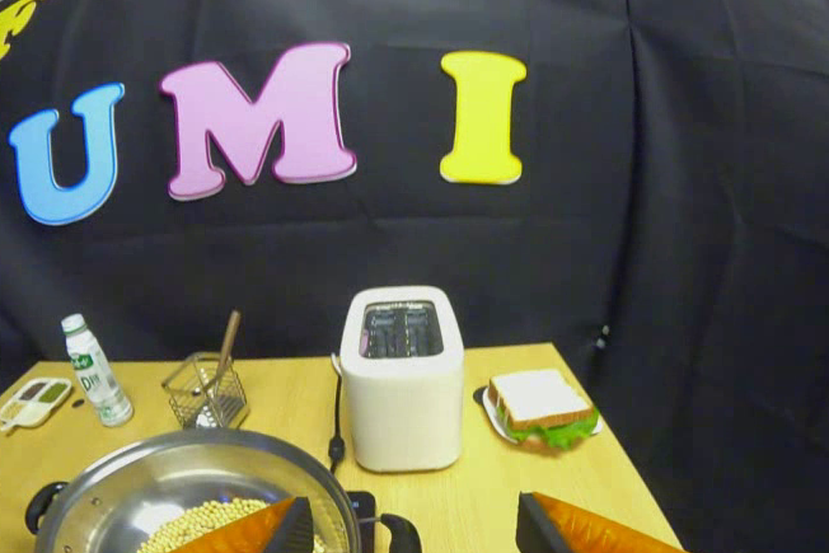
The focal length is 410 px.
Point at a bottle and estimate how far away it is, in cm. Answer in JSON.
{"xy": [106, 395], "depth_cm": 49.9}
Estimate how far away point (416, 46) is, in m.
0.592
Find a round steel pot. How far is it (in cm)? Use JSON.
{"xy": [94, 514], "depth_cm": 25.3}
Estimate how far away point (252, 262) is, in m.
0.756
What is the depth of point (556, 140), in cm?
70.7
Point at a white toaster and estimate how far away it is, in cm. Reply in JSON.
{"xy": [399, 338], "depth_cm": 43.8}
